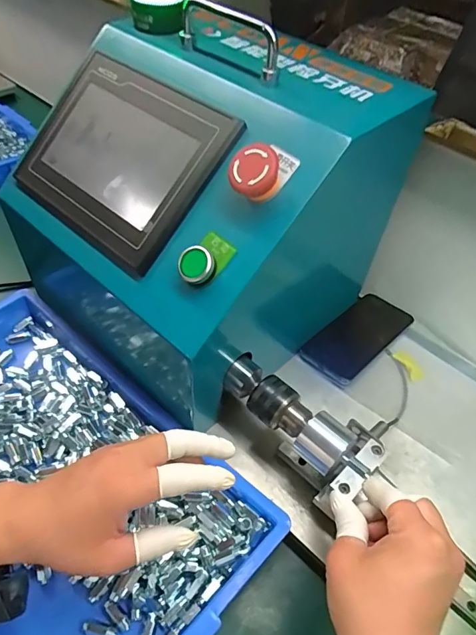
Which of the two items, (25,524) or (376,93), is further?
(376,93)

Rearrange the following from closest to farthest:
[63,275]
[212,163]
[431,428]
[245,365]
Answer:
[212,163] → [245,365] → [431,428] → [63,275]

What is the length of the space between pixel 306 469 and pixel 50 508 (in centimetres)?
23.9

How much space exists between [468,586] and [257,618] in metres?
0.189

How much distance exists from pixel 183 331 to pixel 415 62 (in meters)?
2.437

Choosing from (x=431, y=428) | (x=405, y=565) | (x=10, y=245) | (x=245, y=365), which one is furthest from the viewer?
(x=10, y=245)

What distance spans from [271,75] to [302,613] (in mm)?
460

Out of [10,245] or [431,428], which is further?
[10,245]

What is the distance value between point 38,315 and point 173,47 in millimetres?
334

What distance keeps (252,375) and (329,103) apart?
235 mm

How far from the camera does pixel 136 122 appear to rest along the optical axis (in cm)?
42.6

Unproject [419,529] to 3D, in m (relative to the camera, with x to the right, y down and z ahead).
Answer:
(0.118, 0.137, 0.272)

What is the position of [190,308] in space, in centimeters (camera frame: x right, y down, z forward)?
(-3.8, -0.5, 35.6)

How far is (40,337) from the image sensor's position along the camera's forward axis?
54.6 cm

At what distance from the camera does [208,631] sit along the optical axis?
1.027 feet

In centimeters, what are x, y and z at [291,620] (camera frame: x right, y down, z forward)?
(4.7, 26.8, 36.2)

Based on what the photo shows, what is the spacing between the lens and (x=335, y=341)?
530mm

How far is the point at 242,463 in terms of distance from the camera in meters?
0.433

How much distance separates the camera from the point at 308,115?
1.195 feet

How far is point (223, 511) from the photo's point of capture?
1.274ft

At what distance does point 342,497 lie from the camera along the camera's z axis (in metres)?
0.334

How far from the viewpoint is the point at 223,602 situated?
327 mm

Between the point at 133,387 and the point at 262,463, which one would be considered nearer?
the point at 262,463
